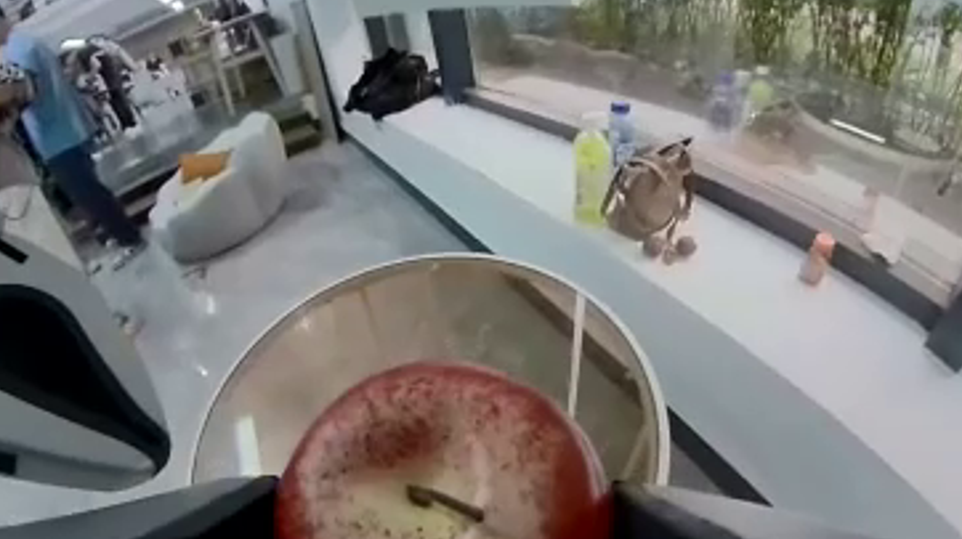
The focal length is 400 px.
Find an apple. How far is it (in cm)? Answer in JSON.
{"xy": [442, 511], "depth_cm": 6.4}
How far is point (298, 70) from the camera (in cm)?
323.7
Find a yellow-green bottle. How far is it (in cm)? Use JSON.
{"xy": [588, 147], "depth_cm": 71.7}
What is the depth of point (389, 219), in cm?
185.1
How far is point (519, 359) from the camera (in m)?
0.709
